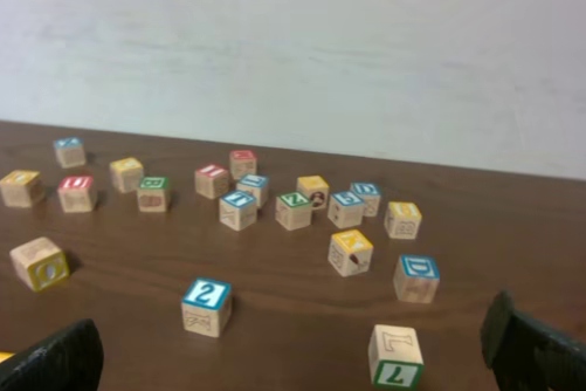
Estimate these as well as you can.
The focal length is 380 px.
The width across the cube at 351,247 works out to 1.6 in.
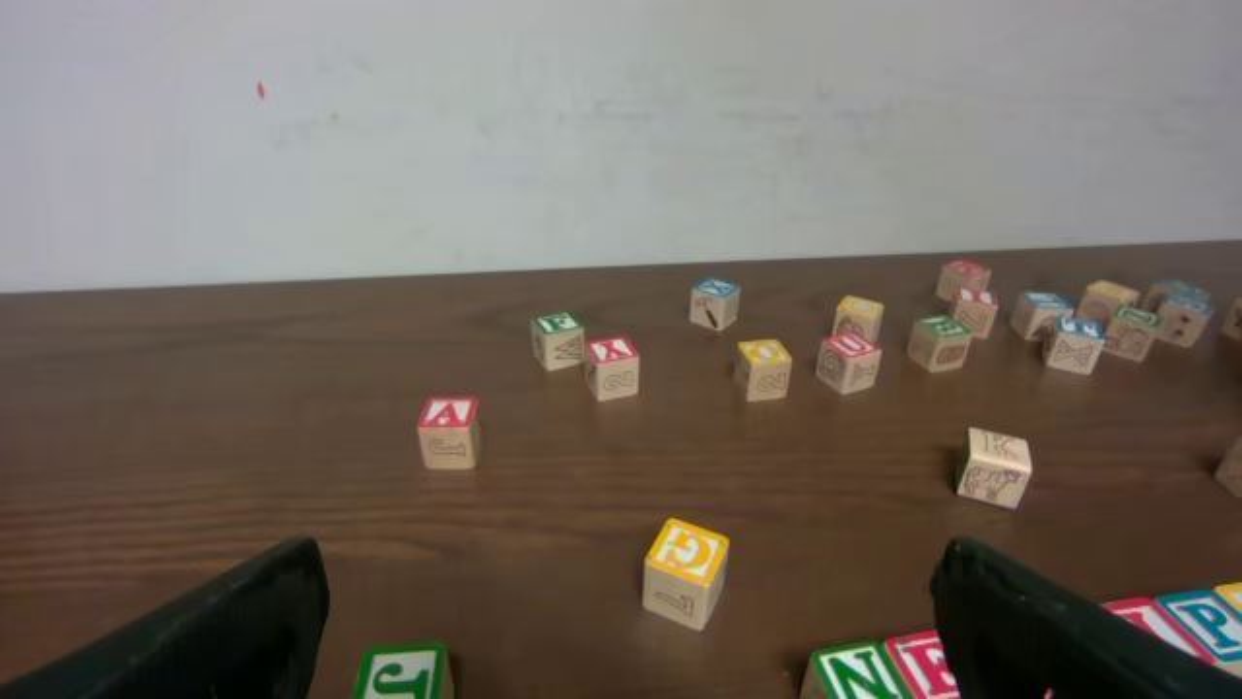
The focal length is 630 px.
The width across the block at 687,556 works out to 1.3 in.
